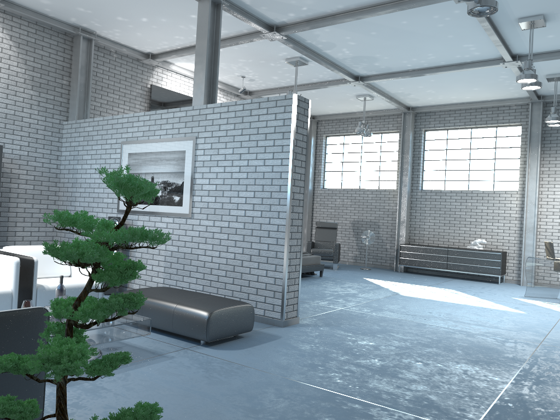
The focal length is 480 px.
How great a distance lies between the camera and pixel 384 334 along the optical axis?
5107mm

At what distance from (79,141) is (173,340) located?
440 cm

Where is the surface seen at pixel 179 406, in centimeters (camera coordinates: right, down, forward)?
(-61, 119, 294)

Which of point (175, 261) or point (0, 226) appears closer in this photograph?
point (175, 261)

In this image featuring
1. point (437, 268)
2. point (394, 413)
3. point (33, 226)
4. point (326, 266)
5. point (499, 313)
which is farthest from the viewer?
point (326, 266)

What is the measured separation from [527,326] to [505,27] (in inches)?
161

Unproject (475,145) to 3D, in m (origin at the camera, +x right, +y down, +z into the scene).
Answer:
(4.55, -1.51, 11.30)

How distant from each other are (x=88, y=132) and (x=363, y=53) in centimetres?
464

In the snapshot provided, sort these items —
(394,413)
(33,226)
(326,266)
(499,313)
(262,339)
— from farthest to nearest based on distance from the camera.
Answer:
(326,266) > (33,226) > (499,313) > (262,339) > (394,413)

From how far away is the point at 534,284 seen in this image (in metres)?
8.52

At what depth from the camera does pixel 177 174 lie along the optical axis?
6.19 m

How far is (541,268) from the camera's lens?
28.2 feet

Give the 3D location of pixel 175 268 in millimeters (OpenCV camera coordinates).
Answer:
(-1330, 746, 6158)

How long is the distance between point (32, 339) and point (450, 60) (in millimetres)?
7894

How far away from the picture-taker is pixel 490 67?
817 centimetres

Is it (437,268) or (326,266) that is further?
(326,266)

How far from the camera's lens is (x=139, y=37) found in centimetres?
802

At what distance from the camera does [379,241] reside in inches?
487

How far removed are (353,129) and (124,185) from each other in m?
11.6

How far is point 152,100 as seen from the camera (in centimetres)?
906

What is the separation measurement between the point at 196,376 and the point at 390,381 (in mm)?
1435

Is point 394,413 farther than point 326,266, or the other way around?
point 326,266

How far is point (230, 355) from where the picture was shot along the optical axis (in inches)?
159
